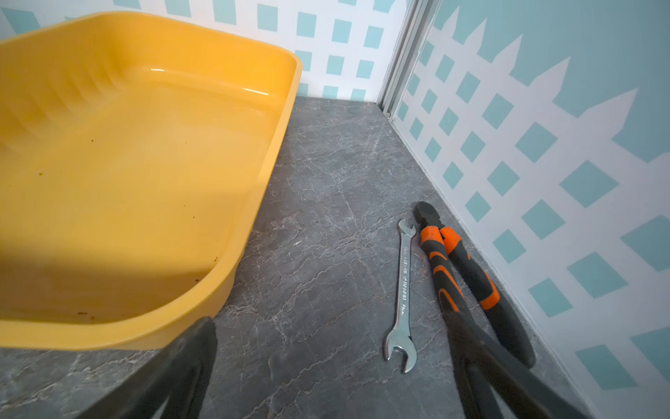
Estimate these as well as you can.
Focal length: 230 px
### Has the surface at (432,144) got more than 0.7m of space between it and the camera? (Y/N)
N

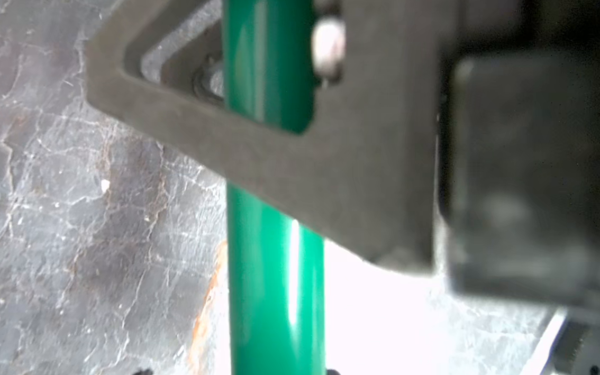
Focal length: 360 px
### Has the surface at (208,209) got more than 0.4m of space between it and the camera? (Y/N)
N

